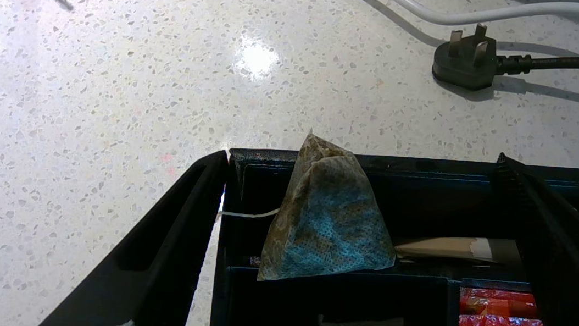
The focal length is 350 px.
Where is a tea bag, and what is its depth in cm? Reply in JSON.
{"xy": [328, 239], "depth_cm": 10.7}
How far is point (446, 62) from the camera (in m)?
0.23
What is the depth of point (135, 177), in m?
0.22
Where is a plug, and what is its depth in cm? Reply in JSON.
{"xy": [465, 66], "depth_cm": 22.7}
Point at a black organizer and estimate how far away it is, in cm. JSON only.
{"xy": [443, 198], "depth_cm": 12.5}
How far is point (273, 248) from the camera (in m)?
0.11
